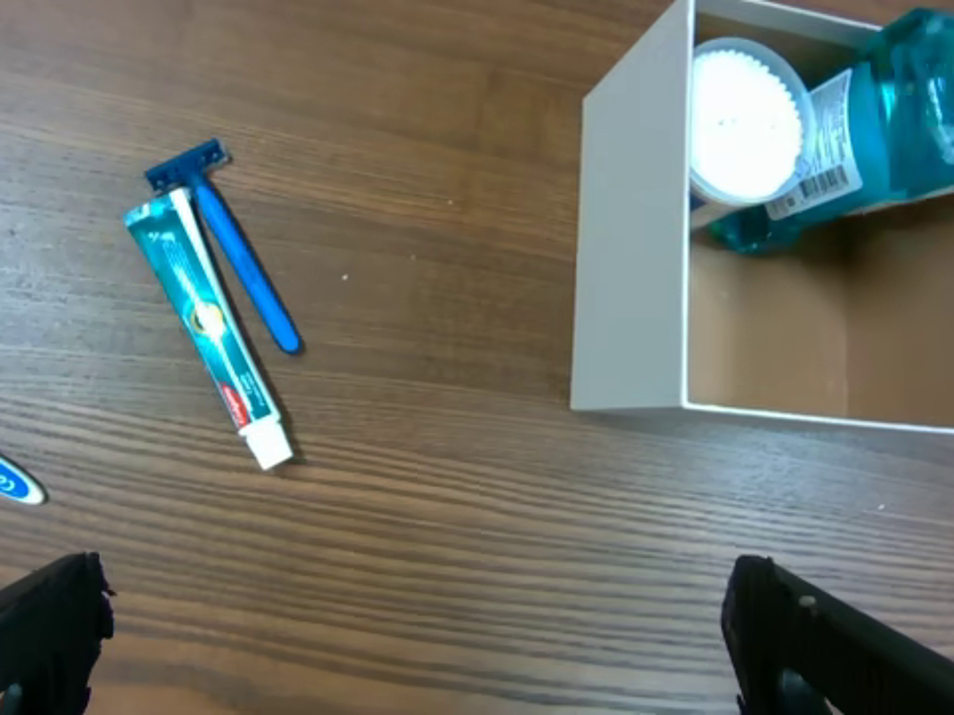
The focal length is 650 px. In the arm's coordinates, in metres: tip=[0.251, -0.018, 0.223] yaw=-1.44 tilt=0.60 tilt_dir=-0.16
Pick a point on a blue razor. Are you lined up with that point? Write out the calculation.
Blue razor: pixel (185, 169)
Where the gripper would land if lowered straight down: (325, 477)
Gap right in the picture: about -0.073 m
Gap up in the picture: about 0.152 m
Picture right, in the arm's axes = (cos(yaw), sin(yaw)) = (cos(-1.44), sin(-1.44)) = (0.130, -0.991)
Picture up, in the arm's axes = (-sin(yaw), cos(yaw)) = (0.991, 0.130)
Move = gap right * picture right + gap up * picture up = -0.073 * (0.130, -0.991) + 0.152 * (0.991, 0.130) = (0.141, 0.092) m
New position = tip + move = (0.251, -0.018) + (0.141, 0.092) = (0.392, 0.074) m
Distance to move = sqrt(0.141^2 + 0.092^2) = 0.168 m
Lined up (within 0.02 m)? 0.168 >= 0.02, so no
